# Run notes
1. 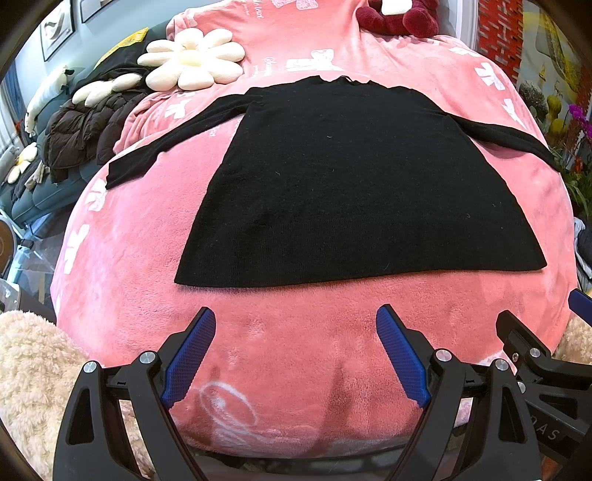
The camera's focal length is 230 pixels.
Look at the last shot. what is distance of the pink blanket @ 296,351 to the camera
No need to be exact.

16 centimetres

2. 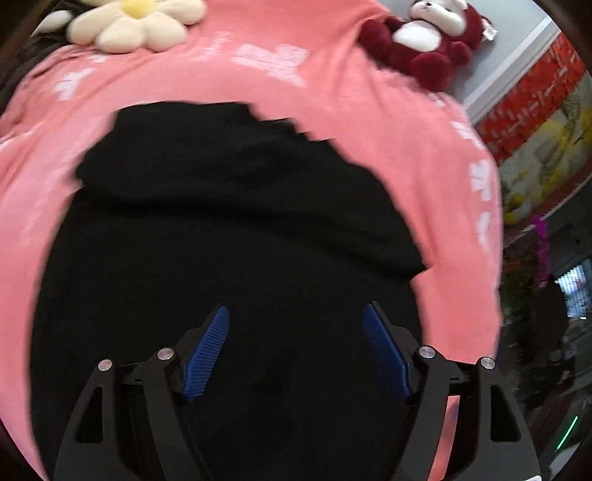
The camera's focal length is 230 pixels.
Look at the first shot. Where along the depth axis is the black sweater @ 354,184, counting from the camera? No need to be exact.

22 centimetres

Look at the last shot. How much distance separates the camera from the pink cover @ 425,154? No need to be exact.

46 centimetres

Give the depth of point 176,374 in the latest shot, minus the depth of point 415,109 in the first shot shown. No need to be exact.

-27 centimetres

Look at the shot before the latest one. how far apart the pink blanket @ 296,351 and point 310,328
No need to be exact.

2 centimetres

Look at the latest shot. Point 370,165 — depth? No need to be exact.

43 centimetres

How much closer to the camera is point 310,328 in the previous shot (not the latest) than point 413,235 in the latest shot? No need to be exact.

14 centimetres

